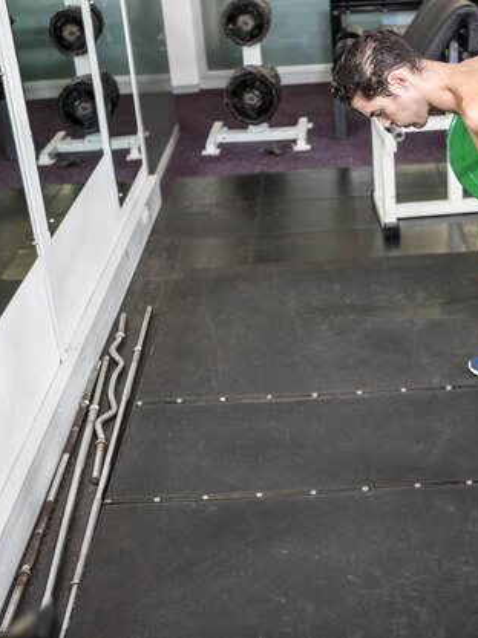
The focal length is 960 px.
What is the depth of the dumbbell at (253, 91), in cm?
468.8
